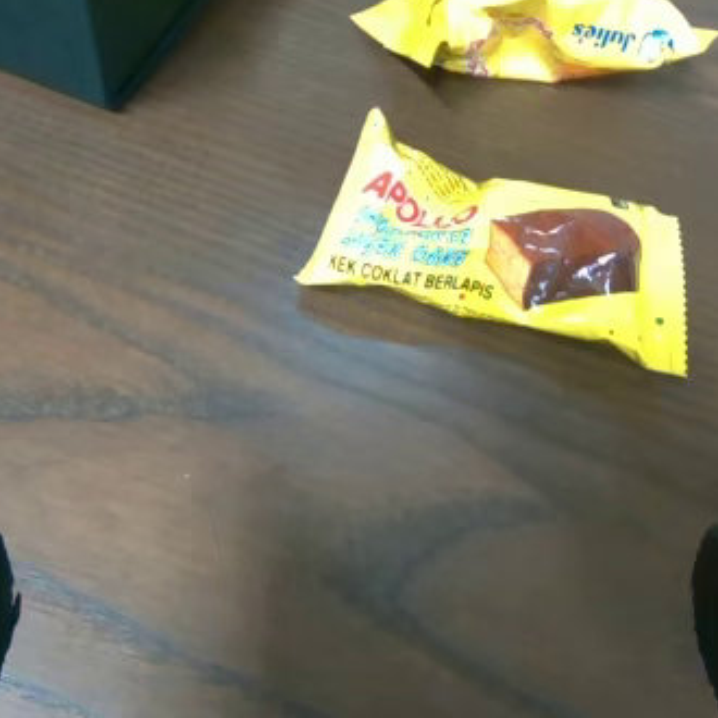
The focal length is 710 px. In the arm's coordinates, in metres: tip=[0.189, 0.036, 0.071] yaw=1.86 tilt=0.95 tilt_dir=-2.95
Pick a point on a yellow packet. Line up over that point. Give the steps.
Yellow packet: pixel (553, 260)
Going straight down, the gripper lands at: (294, 640)
Error right in the picture ≈ 0.065 m
Error up in the picture ≈ 0.095 m
Picture right, in the arm's axes = (cos(yaw), sin(yaw)) = (cos(1.86), sin(1.86)) = (-0.285, 0.958)
Picture up, in the arm's axes = (-sin(yaw), cos(yaw)) = (-0.958, -0.285)
Move = error right × picture right + error up × picture up = 0.065 × (-0.285, 0.958) + 0.095 × (-0.958, -0.285) = (-0.110, 0.035) m
Target = tip + move = (0.189, 0.036) + (-0.110, 0.035) = (0.079, 0.071) m
Length of the move = √((-0.110)² + 0.035²) = 0.115 m
Lined up before the move (within 0.02 m)? 0.115 ≥ 0.02, so no
